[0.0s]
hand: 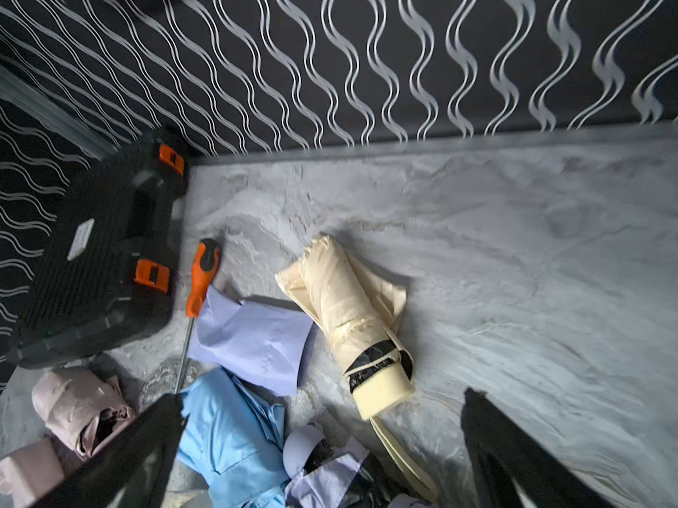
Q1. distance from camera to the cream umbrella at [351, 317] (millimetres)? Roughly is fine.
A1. 266

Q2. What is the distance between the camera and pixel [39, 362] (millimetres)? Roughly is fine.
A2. 411

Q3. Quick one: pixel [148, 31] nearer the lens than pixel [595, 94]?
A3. No

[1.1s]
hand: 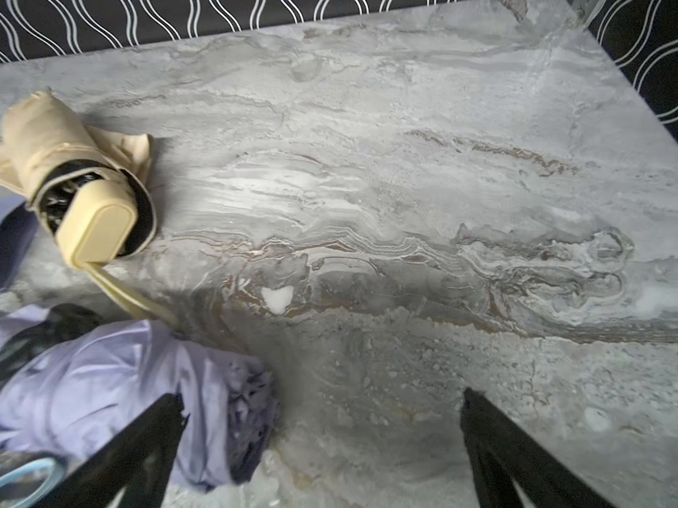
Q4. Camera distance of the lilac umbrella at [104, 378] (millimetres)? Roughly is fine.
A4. 123

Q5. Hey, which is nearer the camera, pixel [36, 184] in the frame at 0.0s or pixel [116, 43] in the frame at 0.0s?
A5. pixel [116, 43] in the frame at 0.0s

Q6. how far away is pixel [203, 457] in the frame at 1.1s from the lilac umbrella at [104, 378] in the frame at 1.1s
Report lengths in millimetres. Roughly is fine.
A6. 56

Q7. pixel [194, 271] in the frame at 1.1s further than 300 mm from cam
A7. No

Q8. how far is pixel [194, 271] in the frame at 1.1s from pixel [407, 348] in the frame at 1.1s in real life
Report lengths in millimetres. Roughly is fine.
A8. 152

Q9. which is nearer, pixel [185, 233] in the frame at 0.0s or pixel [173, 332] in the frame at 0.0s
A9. pixel [173, 332] in the frame at 0.0s

